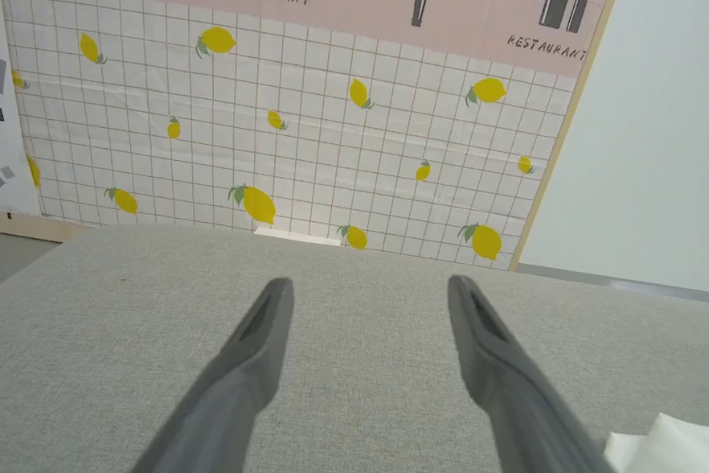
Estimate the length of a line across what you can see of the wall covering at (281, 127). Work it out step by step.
Actual span ≈ 126.9 cm
Edge pixels: (22, 127), (559, 127)
Span in pixels = 559 − 22 = 537 px
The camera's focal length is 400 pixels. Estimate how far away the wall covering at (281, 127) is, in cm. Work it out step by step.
Distance from the camera = focal length × actual span / span in pixels = 400 × 126.9 / 537 = 94.5 cm
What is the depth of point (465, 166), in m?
0.938
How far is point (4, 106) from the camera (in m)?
0.901
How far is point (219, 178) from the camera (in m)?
0.976
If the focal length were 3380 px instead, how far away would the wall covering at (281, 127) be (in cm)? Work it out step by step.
Distance from the camera = focal length × actual span / span in pixels = 3380 × 126.9 / 537 = 798.7 cm
